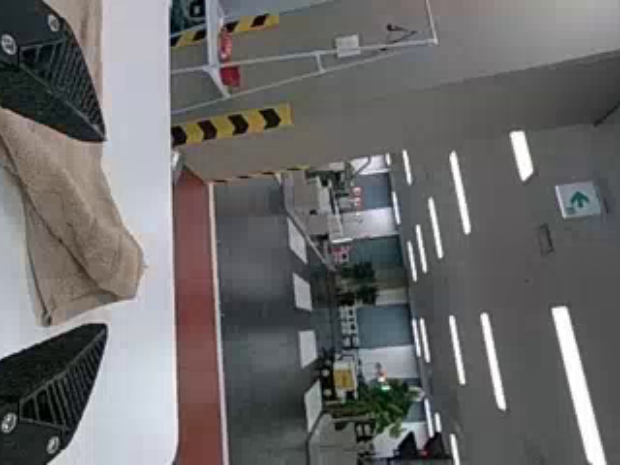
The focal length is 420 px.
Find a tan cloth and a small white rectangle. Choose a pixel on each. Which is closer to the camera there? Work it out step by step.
Tan cloth: pixel (84, 248), depth ≈ 36.7 cm
Small white rectangle: pixel (578, 196), depth ≈ 274.3 cm
Compare the depths: 36.7 < 274.3
Answer: tan cloth
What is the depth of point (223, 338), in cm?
328.7
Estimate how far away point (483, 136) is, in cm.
278.3
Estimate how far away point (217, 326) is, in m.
3.18
